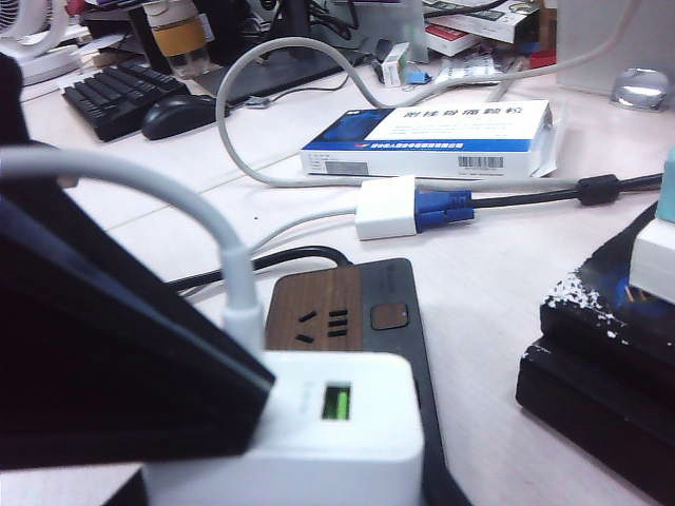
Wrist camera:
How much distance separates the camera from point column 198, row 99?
about 63.5 centimeters

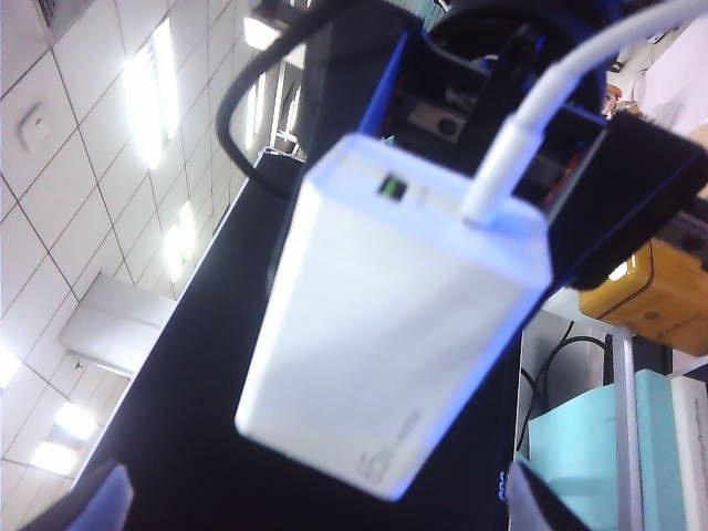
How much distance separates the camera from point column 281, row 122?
about 437.0 centimeters

